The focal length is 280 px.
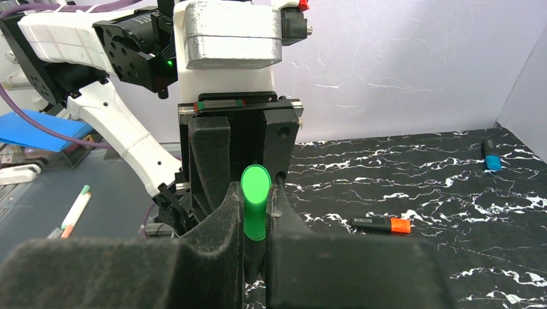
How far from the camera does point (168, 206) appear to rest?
454mm

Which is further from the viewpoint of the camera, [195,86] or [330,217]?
[330,217]

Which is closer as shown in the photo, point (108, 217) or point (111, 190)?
point (108, 217)

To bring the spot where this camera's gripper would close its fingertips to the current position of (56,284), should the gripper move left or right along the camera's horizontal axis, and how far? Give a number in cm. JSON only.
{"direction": "left", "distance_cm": 1.6}

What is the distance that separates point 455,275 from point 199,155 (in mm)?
475

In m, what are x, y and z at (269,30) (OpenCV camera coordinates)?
(-0.002, -0.053, 0.115)

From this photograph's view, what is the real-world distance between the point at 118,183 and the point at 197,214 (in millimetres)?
562

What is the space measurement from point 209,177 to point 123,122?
34.1 cm

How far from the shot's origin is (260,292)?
0.060m

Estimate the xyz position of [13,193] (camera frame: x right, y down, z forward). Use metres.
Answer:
(-0.648, 0.090, 0.688)

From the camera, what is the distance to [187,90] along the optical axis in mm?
152

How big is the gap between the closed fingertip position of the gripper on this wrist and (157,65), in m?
0.160

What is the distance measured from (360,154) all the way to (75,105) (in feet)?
1.855

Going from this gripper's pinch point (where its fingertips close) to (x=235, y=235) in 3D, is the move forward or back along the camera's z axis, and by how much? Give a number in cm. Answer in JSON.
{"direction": "back", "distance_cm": 6.8}

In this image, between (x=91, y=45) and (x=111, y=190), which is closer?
(x=91, y=45)

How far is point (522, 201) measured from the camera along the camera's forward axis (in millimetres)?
527

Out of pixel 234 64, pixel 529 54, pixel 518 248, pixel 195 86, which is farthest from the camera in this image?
pixel 529 54

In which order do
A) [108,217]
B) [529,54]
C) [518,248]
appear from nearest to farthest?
1. [518,248]
2. [108,217]
3. [529,54]

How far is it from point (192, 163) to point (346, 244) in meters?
0.147

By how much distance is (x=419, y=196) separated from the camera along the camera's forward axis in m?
0.558

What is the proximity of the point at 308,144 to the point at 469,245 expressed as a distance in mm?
393

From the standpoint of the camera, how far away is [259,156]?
0.172 m

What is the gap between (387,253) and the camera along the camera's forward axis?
33 mm

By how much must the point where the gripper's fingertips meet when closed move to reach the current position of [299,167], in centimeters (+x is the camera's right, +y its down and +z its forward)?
(6.8, 0.6, 50.6)

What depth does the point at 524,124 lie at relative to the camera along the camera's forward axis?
67.7cm

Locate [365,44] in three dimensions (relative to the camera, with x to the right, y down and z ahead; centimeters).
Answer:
(20.3, -25.2, 61.8)

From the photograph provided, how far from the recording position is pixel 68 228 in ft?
1.910
